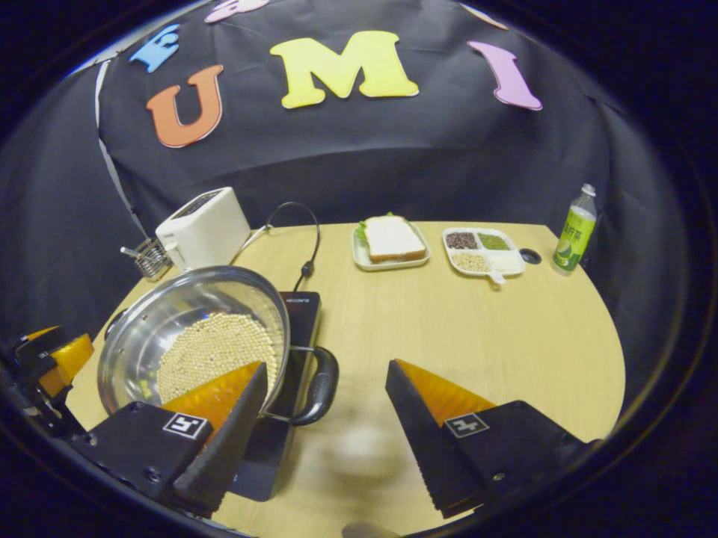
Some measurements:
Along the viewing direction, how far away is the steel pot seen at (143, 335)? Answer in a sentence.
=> The scene depth at the steel pot seen at (143, 335) is 8.9 in.
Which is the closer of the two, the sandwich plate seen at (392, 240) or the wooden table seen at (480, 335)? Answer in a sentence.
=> Between the sandwich plate seen at (392, 240) and the wooden table seen at (480, 335), the one more in the foreground is the wooden table.
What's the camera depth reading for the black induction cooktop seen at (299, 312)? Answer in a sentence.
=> Measured from the camera, the black induction cooktop seen at (299, 312) is 12.7 in away.
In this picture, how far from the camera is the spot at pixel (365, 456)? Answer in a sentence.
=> The distance from the camera to the spot at pixel (365, 456) comes out to 7.7 in.
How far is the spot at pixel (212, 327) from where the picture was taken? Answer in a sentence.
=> From where the picture was taken, the spot at pixel (212, 327) is about 11.0 in away.
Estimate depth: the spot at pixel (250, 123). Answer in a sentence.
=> Relative to the camera, the spot at pixel (250, 123) sits at a depth of 20.2 in.
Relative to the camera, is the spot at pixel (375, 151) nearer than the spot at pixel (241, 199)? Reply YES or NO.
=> YES
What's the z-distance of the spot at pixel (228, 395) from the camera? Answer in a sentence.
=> Along the camera's viewing axis, the spot at pixel (228, 395) is 3.6 in out.
